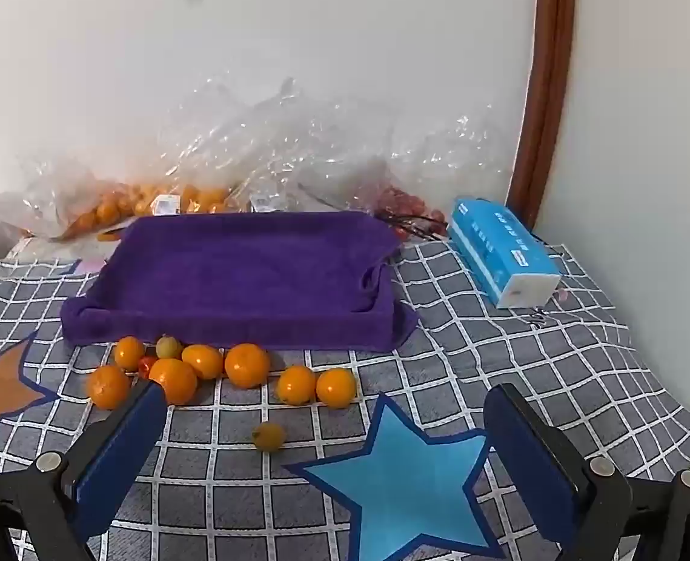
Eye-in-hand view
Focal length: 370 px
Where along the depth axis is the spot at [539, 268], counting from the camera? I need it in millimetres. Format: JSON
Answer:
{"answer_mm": 391}
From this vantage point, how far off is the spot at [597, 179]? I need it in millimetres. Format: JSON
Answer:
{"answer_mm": 500}
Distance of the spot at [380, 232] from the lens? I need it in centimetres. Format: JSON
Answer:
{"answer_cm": 48.0}
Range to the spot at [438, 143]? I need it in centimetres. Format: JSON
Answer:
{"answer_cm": 59.2}
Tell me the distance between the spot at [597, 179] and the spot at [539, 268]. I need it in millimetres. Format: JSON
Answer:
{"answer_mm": 268}
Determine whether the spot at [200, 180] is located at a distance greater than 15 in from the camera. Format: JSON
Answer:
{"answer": true}
